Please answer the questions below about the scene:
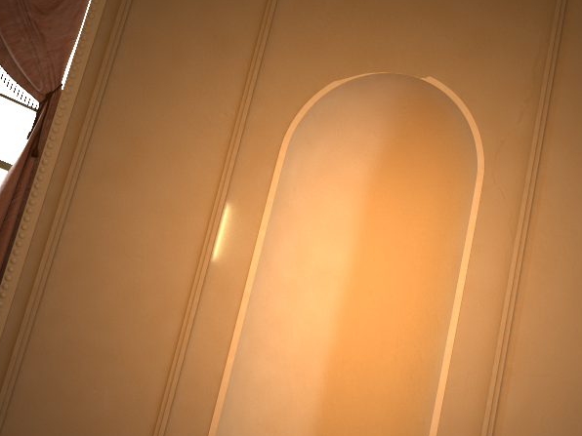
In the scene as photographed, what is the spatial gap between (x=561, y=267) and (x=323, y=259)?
3.99 feet

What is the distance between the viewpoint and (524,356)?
3.53 m

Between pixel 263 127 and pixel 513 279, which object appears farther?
pixel 263 127

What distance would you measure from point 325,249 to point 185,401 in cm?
108

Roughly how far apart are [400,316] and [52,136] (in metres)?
1.82

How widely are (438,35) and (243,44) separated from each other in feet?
3.08

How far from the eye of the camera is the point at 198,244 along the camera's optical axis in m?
3.97

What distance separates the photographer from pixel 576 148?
3.78 meters

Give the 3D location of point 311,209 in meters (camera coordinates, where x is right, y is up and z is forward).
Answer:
(0.10, 0.04, 4.33)

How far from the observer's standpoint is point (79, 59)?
13.5 ft

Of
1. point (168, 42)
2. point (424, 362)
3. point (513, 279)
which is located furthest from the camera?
point (168, 42)

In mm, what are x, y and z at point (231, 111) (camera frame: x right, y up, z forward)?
(-275, 498, 4160)

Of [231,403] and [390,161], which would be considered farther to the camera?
[390,161]

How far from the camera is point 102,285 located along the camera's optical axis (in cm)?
387

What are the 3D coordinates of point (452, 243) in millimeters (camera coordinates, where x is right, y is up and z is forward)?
(770, -120, 4090)

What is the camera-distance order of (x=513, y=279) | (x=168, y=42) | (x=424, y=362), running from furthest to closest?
1. (x=168, y=42)
2. (x=424, y=362)
3. (x=513, y=279)

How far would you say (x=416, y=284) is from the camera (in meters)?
4.20

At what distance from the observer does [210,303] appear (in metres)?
3.89

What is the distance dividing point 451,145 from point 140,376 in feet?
6.06

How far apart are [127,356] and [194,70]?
138 cm

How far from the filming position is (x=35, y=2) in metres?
4.13

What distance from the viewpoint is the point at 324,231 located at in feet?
14.3
